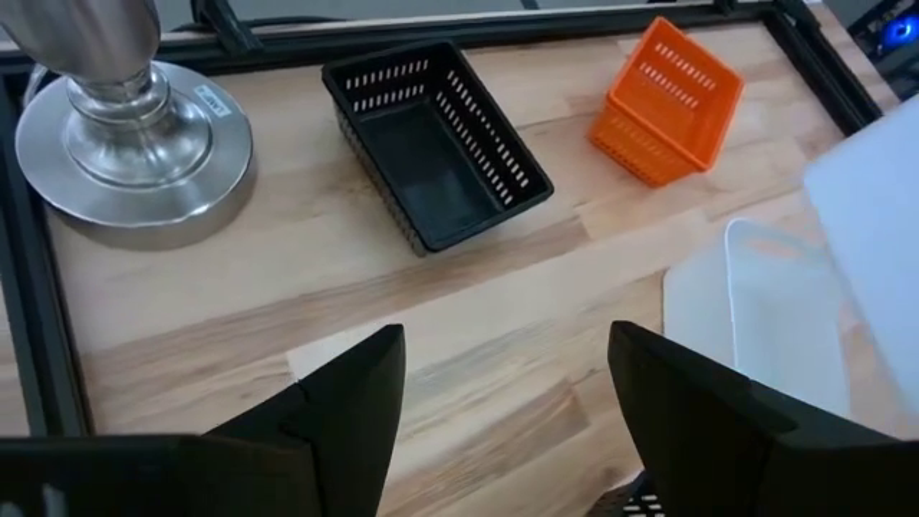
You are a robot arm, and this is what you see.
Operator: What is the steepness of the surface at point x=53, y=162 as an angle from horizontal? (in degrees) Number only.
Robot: 5
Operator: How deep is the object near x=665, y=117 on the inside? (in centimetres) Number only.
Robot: 5.5
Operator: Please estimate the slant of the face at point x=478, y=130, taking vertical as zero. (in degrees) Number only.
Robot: 8
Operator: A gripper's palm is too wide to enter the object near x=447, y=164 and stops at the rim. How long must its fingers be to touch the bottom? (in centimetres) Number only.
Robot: 5.6
